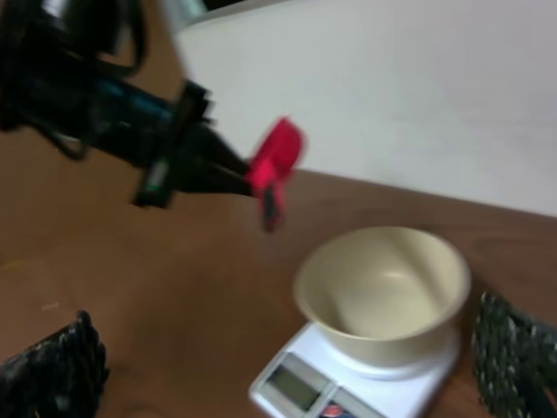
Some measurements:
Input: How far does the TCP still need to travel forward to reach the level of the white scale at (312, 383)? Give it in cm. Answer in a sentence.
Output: Along the tool axis, the white scale at (312, 383) sits beyond the tool tip by 21.0 cm.
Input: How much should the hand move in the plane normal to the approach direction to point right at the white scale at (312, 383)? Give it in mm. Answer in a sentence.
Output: The sideways and vertical offset from the gripper's axis to the white scale at (312, 383) is 36 mm right and 261 mm down.
